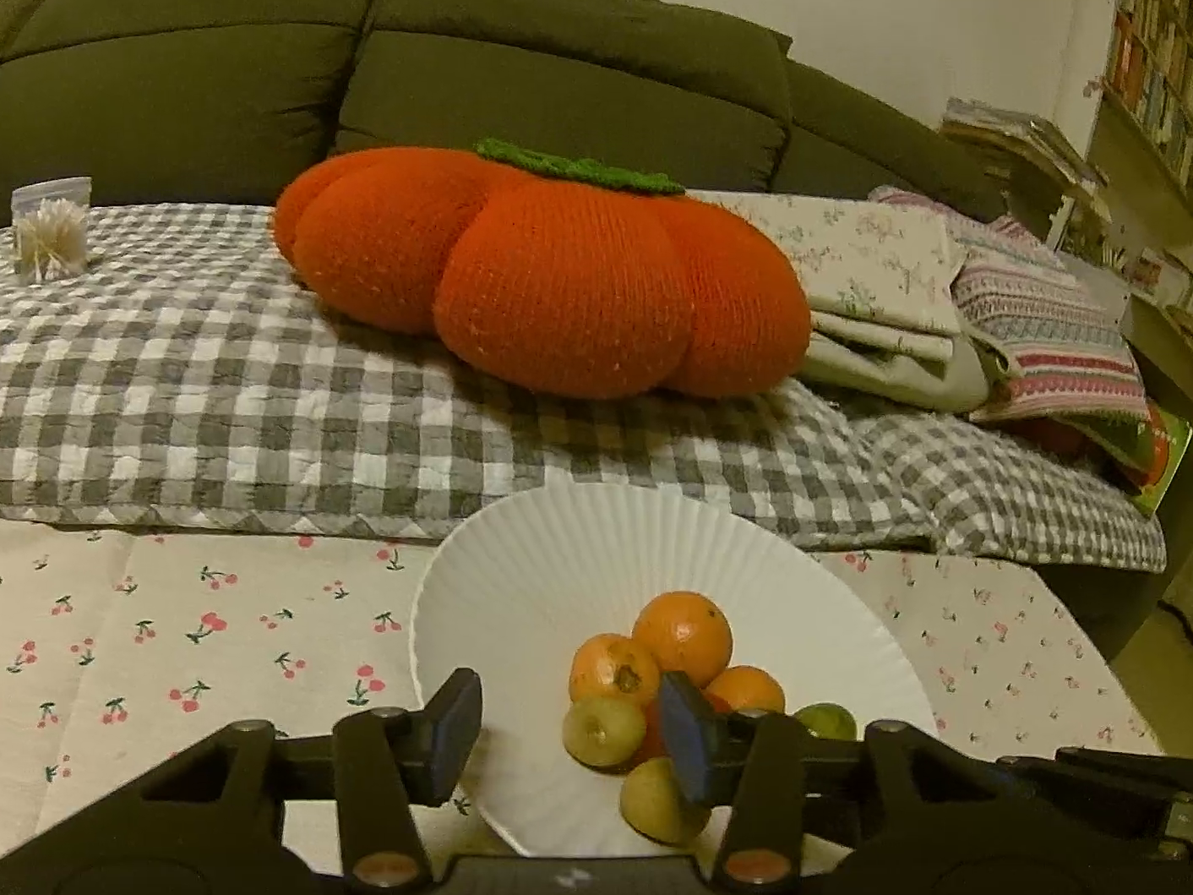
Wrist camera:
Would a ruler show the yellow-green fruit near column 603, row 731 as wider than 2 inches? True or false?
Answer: False
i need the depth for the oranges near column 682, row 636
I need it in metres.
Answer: Roughly 0.235 metres
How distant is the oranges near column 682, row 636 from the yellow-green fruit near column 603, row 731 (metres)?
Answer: Roughly 0.058 metres
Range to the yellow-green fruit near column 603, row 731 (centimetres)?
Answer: Roughly 19.2 centimetres
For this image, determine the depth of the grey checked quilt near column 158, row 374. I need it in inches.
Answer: Roughly 10.1 inches
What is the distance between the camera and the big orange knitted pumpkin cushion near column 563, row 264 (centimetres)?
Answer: Roughly 27.2 centimetres
